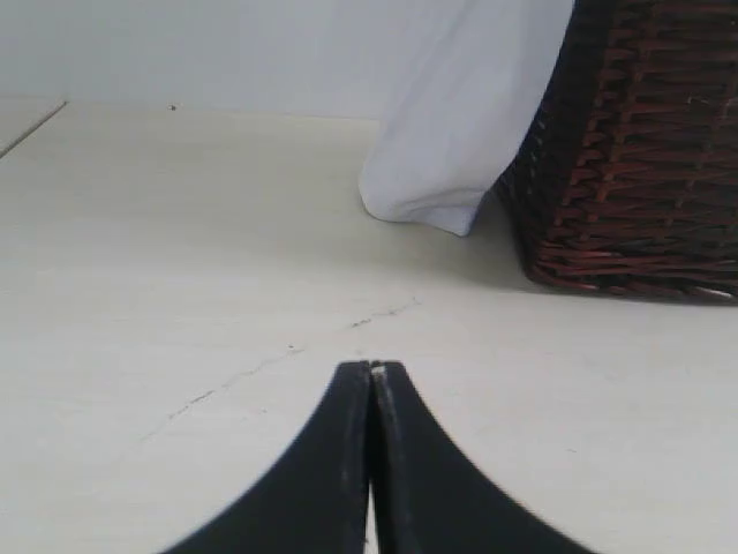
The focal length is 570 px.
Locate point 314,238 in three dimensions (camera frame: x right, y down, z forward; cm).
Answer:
(-4.3, -1.1, 46.8)

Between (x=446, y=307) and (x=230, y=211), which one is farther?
(x=230, y=211)

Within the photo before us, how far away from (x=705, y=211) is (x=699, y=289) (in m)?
0.068

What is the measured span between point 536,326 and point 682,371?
9.1 cm

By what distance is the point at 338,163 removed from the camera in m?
0.581

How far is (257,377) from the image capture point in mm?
345

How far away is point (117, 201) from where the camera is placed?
501 mm

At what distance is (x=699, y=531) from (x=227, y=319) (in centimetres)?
29.2

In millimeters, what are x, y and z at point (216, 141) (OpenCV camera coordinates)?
(-161, -118, 609)

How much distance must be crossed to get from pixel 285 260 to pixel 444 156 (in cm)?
14.6

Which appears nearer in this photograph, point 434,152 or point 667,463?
point 667,463

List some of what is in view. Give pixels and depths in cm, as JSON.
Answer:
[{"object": "basket", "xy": [647, 151], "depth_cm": 35.0}, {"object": "table", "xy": [173, 231], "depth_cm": 46.9}, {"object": "thin dark crack", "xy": [257, 369], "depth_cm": 35.0}]

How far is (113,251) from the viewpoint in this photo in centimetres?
44.3

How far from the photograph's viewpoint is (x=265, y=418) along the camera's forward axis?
1.054 feet

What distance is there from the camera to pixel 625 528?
0.914 feet

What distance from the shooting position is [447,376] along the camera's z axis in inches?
13.88

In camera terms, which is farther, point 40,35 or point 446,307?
point 40,35

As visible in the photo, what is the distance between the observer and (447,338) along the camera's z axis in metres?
0.380
